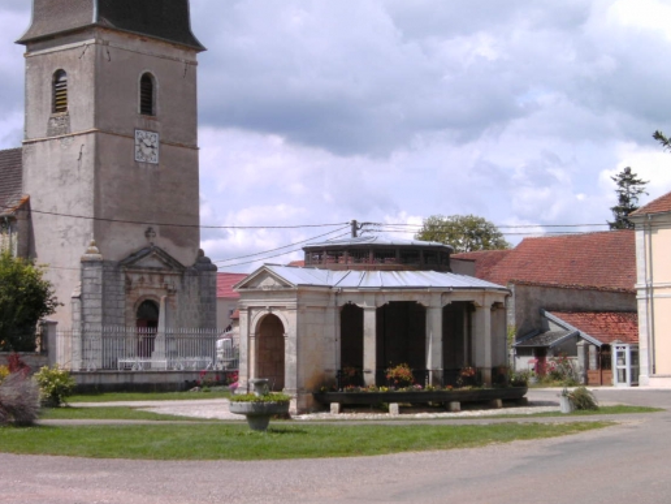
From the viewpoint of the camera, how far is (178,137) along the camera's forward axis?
49.6m

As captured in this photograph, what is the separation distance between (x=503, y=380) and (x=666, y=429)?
890 cm

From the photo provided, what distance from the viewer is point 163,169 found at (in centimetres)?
4880

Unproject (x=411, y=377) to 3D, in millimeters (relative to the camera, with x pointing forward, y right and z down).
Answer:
(29605, 1941, 3188)

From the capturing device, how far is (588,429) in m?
23.4

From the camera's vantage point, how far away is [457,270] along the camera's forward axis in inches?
2322

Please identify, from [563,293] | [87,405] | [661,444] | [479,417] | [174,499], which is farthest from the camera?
[563,293]

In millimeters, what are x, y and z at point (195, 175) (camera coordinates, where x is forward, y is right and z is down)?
(50064, -6115, -3355)

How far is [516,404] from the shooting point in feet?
106

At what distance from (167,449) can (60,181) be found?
1184 inches

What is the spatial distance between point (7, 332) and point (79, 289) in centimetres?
561

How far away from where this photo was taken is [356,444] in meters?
19.7

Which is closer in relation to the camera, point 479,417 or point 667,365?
point 479,417

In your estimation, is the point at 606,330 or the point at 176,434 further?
the point at 606,330

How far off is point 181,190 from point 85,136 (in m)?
5.22

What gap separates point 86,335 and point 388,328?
14.3 m

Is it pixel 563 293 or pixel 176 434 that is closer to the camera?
pixel 176 434

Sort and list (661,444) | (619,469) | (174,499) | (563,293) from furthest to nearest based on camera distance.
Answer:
(563,293), (661,444), (619,469), (174,499)

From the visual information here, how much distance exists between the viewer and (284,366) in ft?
104

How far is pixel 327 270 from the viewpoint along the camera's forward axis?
31.0 m

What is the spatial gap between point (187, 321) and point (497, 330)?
19.3 metres

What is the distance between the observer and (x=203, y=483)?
14.8m

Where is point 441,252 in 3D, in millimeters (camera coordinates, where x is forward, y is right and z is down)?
(32155, 2949, -3)
